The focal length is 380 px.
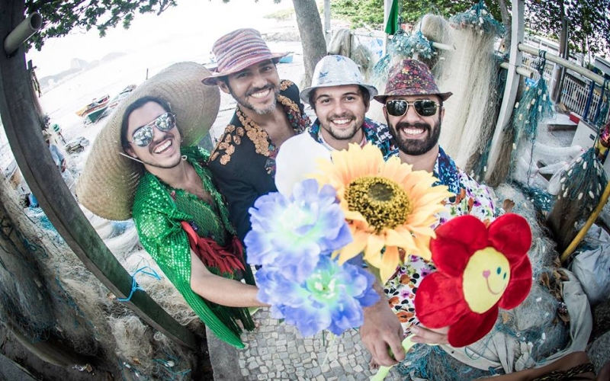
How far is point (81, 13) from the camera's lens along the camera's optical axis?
5.51ft

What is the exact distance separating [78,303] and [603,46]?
3.66m

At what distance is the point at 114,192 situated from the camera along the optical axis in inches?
72.8

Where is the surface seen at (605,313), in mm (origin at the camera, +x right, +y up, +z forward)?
(2105, -864, 2697)

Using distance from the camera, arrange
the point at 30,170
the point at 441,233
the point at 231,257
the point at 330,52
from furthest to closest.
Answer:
1. the point at 330,52
2. the point at 231,257
3. the point at 30,170
4. the point at 441,233

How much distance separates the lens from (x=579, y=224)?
2.96 m

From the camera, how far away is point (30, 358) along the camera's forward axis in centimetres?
253

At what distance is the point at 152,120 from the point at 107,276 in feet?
3.39

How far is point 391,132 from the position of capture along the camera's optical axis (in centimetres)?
177

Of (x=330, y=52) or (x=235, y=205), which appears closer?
(x=235, y=205)

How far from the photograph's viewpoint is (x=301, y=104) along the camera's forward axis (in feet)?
6.48

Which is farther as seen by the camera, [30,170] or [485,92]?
[485,92]

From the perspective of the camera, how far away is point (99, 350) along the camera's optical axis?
9.33ft

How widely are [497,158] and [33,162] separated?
335cm

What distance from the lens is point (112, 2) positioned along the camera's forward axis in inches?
67.6

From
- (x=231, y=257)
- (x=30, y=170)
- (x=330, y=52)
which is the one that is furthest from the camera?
(x=330, y=52)

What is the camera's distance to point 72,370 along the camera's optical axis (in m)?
2.73

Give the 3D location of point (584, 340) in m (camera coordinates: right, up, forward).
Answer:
(1.95, -1.04, 2.68)

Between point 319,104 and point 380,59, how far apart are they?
151 cm

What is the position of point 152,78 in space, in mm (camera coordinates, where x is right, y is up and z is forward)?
(-701, 515, 1771)

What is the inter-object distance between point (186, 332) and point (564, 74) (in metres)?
3.72

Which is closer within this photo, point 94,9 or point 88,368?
point 94,9

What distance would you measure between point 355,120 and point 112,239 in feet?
9.42
